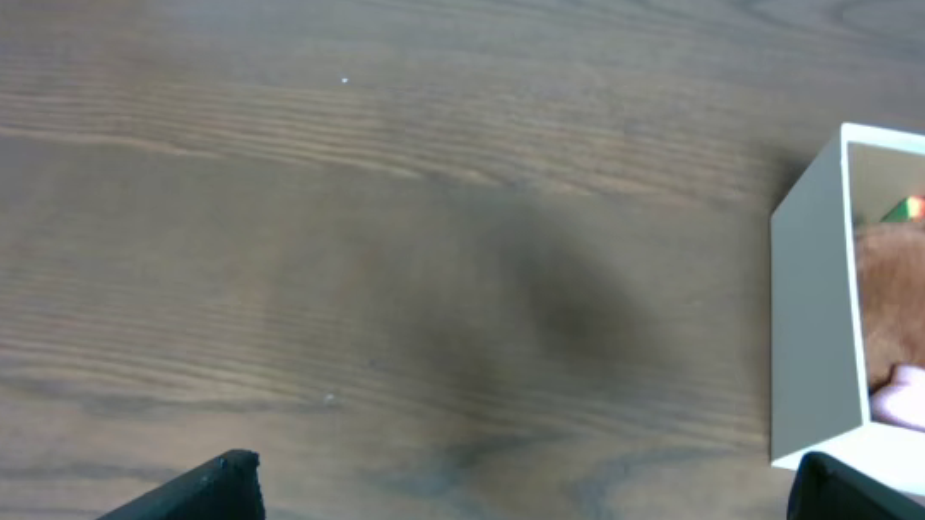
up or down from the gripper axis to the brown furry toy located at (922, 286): down
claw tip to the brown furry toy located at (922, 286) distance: 290 millimeters
